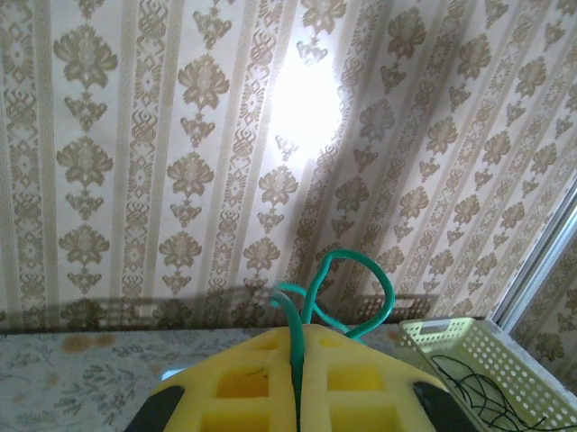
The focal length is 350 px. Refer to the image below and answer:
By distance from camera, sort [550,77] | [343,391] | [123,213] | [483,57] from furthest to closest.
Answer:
[550,77] → [483,57] → [123,213] → [343,391]

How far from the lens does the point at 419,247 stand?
29.46 inches

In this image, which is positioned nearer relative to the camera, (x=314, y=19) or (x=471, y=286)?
(x=314, y=19)

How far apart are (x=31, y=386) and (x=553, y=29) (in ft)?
3.237

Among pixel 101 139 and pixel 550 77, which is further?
pixel 550 77

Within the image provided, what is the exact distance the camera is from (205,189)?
549 millimetres

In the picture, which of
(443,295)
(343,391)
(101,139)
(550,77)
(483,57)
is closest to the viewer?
(343,391)

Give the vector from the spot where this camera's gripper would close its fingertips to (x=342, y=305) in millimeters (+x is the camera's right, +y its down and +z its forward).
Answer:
(107, 157, 662)

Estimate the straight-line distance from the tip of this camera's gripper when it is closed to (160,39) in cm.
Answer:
46.3

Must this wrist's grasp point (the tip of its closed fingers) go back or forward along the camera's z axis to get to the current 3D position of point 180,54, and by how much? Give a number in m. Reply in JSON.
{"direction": "forward", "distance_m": 0.360}

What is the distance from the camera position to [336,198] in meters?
0.628

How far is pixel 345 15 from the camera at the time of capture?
1.613 ft

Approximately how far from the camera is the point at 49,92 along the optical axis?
43.1 centimetres

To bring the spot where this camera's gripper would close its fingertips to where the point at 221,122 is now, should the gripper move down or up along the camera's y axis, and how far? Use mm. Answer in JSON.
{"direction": "up", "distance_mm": 171}

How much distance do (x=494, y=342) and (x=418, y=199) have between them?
332 millimetres

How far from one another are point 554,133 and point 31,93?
90.6cm

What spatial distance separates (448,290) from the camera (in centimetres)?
84.4

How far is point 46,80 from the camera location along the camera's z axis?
42.4 cm

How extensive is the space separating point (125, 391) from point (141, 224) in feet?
0.804

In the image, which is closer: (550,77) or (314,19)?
(314,19)

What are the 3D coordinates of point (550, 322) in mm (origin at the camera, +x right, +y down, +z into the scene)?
(631, 259, 847)

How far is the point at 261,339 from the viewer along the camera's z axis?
3.28 inches

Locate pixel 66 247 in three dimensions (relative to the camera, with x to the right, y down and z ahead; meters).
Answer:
(-0.339, 0.046, 0.524)

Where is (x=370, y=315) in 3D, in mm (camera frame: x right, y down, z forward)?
(181, 225, 798)

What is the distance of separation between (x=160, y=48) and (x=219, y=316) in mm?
465

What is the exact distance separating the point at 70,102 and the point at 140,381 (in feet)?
1.332

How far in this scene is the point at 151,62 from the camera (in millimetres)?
449
